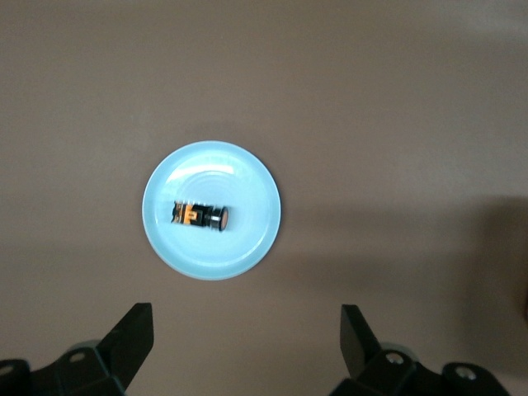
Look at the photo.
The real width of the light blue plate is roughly 19 centimeters.
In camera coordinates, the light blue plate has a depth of 44 centimeters.
